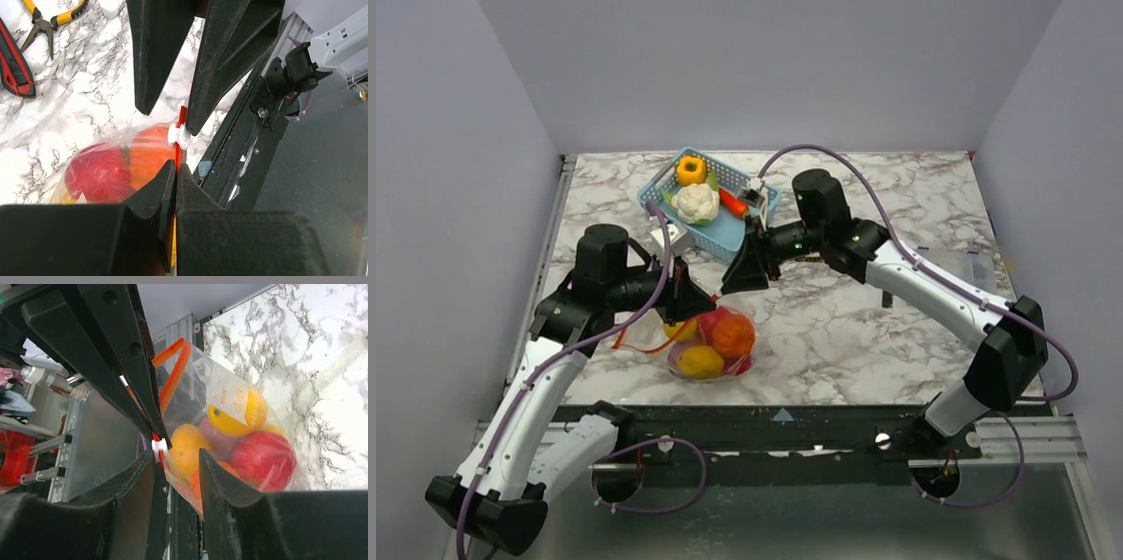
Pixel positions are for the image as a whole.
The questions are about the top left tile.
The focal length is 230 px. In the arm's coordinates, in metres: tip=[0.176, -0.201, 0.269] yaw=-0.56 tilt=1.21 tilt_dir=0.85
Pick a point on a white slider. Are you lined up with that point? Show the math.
White slider: at (183, 133)
Where the gripper would land, going straight down: (119, 193)
Offset right in the picture ~ -0.007 m (measured in the arm's xy plane; from this camera angle, the point appears right of the landing spot)
Offset up in the picture ~ 0.015 m
Picture right, in the arm's axes = (cos(yaw), sin(yaw)) = (cos(-0.56), sin(-0.56)) = (0.847, -0.531)
Picture up, in the arm's axes = (-sin(yaw), cos(yaw)) = (0.531, 0.847)
Move = offset right * picture right + offset up * picture up = -0.007 * (0.847, -0.531) + 0.015 * (0.531, 0.847) = (0.002, 0.016) m
New position = tip + move = (0.176, -0.201) + (0.002, 0.016) = (0.178, -0.185) m
Distance to move = sqrt(0.002**2 + 0.016**2) = 0.016 m
Lined up (within 0.02 m)? 0.016 < 0.02, so yes
